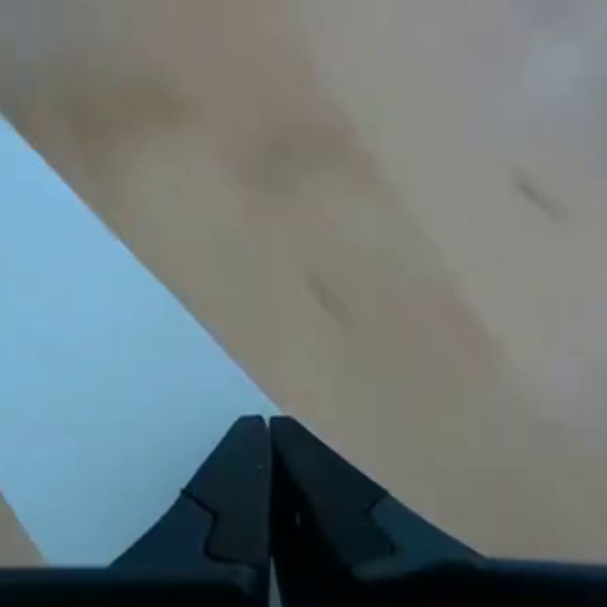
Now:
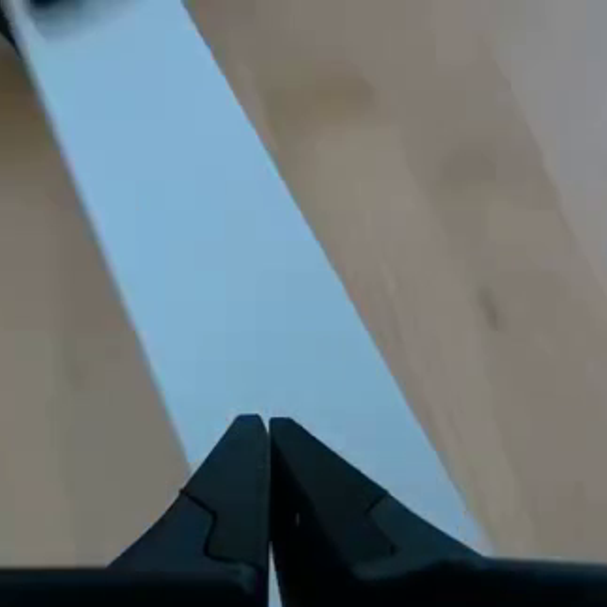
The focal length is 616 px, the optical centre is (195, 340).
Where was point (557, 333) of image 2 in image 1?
[375, 154]
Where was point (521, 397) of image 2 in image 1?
[345, 230]
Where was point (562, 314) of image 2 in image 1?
[378, 133]
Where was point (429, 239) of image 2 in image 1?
[224, 86]
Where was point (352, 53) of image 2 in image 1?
out of view
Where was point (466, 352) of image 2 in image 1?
[280, 196]
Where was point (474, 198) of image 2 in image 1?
[268, 33]
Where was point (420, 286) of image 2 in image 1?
[220, 137]
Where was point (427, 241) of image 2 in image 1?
[223, 89]
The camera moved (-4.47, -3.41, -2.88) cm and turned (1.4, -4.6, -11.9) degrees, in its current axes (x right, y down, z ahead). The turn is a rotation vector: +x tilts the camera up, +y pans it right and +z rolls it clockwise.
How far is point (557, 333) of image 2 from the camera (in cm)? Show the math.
Same point in image 1: (375, 154)
Lens distortion: small
With the camera's turn undone = (375, 154) rotated by (-1.4, 4.6, 11.9) degrees = (463, 212)
Parallax in y = 212 - 333 = -121 px
Pixels from centre = 212 - 340 = -128 px
Depth = (focal length * move down - pixels from centre * move ahead) / parallax = (616 * (-3.41) - (-128) * (-2.88)) / (-121) = (-2100.56 - 368.64) / (-121) = -2469.2 / (-121) = 20.4 cm
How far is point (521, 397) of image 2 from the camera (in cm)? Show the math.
Same point in image 1: (345, 230)
Lens distortion: small
With the camera's turn undone = (345, 230) rotated by (-1.4, 4.6, 11.9) degrees = (416, 282)
Parallax in y = 282 - 397 = -115 px
Pixels from centre = 282 - 340 = -58 px
Depth = (focal length * move down - pixels from centre * move ahead) / parallax = (616 * (-3.41) - (-58) * (-2.88)) / (-115) = (-2100.56 - 167.04) / (-115) = -2267.6 / (-115) = 19.7 cm
